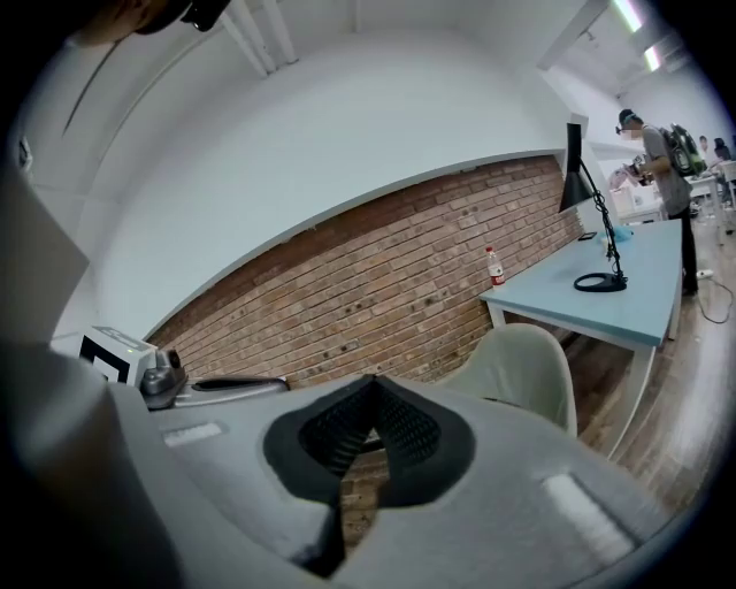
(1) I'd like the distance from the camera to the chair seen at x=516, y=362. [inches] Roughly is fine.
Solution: 15 inches
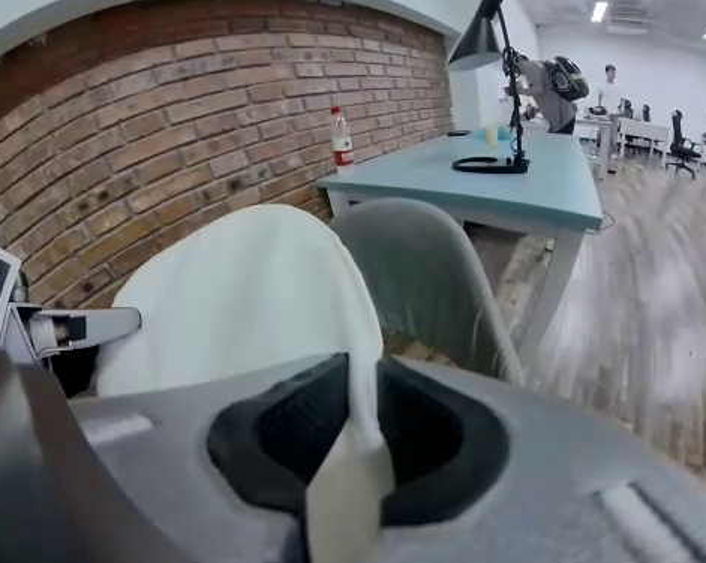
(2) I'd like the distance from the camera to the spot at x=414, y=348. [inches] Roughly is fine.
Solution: 40 inches
